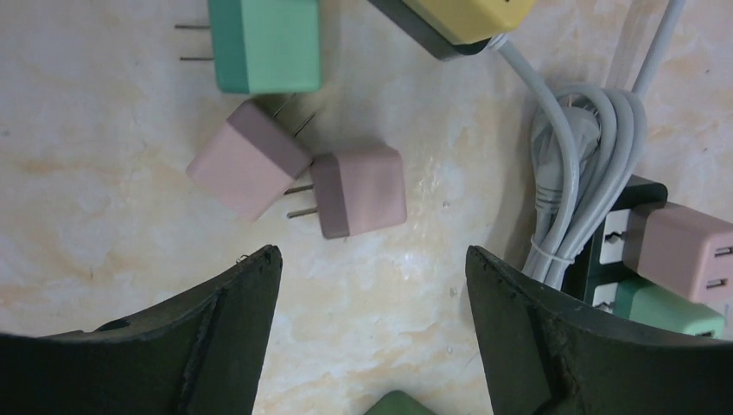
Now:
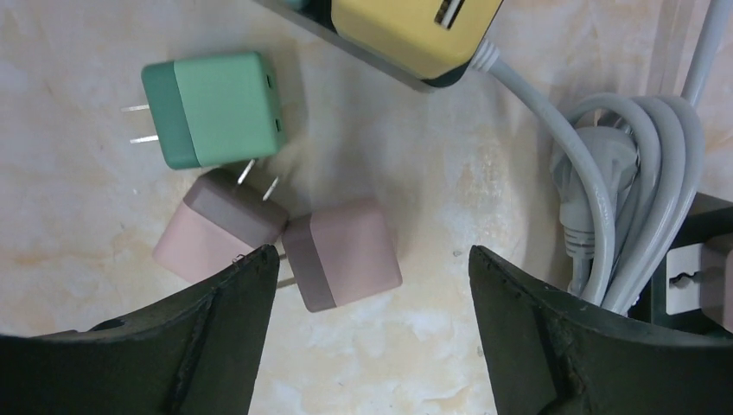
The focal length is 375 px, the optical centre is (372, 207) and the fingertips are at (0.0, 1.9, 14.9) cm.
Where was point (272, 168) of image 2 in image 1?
[301, 107]
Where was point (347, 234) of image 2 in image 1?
[370, 173]
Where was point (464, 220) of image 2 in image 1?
[456, 175]
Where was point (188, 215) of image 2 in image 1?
[229, 136]
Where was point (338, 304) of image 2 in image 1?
[352, 233]
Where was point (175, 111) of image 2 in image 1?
[235, 35]
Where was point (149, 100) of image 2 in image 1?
[210, 19]
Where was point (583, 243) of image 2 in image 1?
[550, 200]
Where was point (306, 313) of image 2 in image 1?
[317, 242]
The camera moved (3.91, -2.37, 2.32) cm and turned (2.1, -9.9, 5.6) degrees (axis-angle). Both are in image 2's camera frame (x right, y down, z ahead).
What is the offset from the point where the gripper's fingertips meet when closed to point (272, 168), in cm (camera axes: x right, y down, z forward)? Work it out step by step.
Match in image 1: (301, 107)
Lens distortion: small
Without the rotation = (301, 107) rotated by (-2.1, 9.9, -5.6) degrees = (358, 127)
Parallax in x = 358 - 272 = 86 px
Pixels from centre = 358 - 372 = -14 px
Depth = (focal length * move right - pixels from centre * move ahead) / parallax = (375 * 3.91 - (-14) * 2.32) / 86 = (1466.25 - (-32.48)) / 86 = 1498.73 / 86 = 17.4 cm
Right of the camera = (x - centre x) * depth / focal length = (272 - 372) * 17.4 / 375 = -4.6 cm
Down from the camera = (y - centre y) * depth / focal length = (168 - 207) * 17.4 / 375 = -1.8 cm
Offset = (right, down, depth) - fingertips = (-4.6, -1.8, 17.4) - (0.0, 1.9, 14.9) = (-4.6, -3.7, 2.5) cm
Between the fingers? no
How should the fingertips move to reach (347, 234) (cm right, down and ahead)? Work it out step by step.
Match in image 1: (370, 173)
Lens distortion: small
Without the rotation = (370, 173) rotated by (-2.1, 9.9, -5.6) degrees = (433, 184)
Parallax in x = 433 - 347 = 86 px
Pixels from centre = 433 - 372 = 61 px
Depth = (focal length * move right - pixels from centre * move ahead) / parallax = (375 * 3.91 - 61 * 2.32) / 86 = (1466.25 - 141.52) / 86 = 1324.73 / 86 = 15.4 cm
Right of the camera = (x - centre x) * depth / focal length = (347 - 372) * 15.4 / 375 = -1.0 cm
Down from the camera = (y - centre y) * depth / focal length = (234 - 207) * 15.4 / 375 = 1.1 cm
Offset = (right, down, depth) - fingertips = (-1.0, 1.1, 15.4) - (0.0, 1.9, 14.9) = (-1.0, -0.8, 0.5) cm
Between the fingers? maybe
